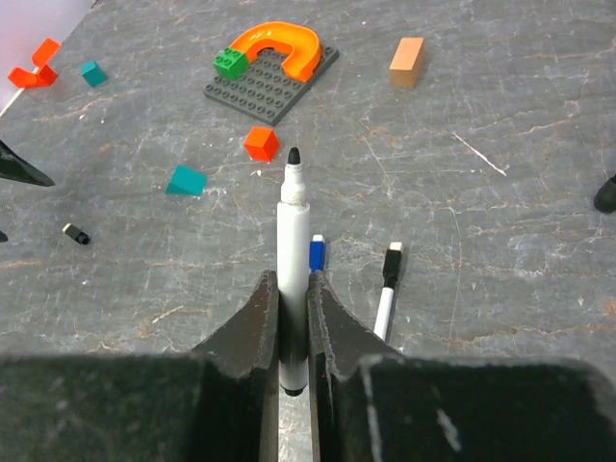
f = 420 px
The depth of the point at (119, 113) is 22.7 inches.
From where the picture was taken, the point at (306, 22) is about 22.0 inches away.
The vector from the point at (343, 87) to the point at (453, 268) has a length of 9.9 inches.
Judging by eye, the point at (265, 220) is 16.3 inches from the camera.
Comparing how far the point at (343, 87) and the point at (453, 268) are from the camera, the nearer is the point at (453, 268).
